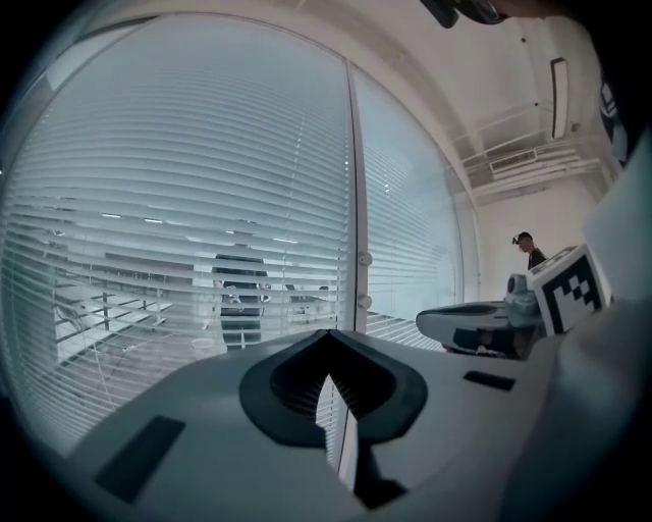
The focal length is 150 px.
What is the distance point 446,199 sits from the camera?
33.42 inches

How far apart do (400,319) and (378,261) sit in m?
0.22

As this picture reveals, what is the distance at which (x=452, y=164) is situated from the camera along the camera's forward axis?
120.8 centimetres

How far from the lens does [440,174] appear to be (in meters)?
0.86

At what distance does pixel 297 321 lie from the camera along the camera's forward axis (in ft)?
0.90

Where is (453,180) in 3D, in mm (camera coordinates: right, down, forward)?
(1163, -725, 1082)

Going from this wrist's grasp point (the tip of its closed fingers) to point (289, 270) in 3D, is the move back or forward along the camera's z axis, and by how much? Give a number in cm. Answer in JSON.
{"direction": "forward", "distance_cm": 16.7}

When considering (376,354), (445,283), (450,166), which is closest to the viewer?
(376,354)

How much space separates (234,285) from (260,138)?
29.6cm

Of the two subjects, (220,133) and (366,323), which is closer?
(220,133)

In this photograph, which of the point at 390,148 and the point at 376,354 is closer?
the point at 376,354

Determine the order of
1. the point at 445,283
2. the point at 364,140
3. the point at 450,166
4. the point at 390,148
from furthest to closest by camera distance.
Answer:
the point at 450,166, the point at 445,283, the point at 390,148, the point at 364,140

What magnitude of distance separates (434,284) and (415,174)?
517 mm

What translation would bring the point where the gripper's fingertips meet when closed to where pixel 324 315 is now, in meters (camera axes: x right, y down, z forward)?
(-0.013, 0.061, 0.195)

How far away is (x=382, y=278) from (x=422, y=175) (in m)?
0.64

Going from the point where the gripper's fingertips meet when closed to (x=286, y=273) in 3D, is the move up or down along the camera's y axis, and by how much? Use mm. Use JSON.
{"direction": "up", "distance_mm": 28}

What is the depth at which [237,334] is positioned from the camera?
0.707 ft

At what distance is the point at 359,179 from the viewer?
38.0 centimetres

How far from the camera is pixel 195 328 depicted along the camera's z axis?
0.18 meters

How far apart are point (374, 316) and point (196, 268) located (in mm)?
397

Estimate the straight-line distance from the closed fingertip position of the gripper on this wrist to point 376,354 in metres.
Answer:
0.04

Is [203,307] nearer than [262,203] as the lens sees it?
Yes

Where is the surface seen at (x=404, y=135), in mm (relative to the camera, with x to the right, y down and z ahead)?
(416, -667, 635)

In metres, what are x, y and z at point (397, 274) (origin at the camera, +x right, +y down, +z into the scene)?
(0.218, 0.046, 0.448)

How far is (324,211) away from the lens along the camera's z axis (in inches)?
12.92

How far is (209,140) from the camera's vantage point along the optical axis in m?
0.20

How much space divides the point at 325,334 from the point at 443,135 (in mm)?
2533
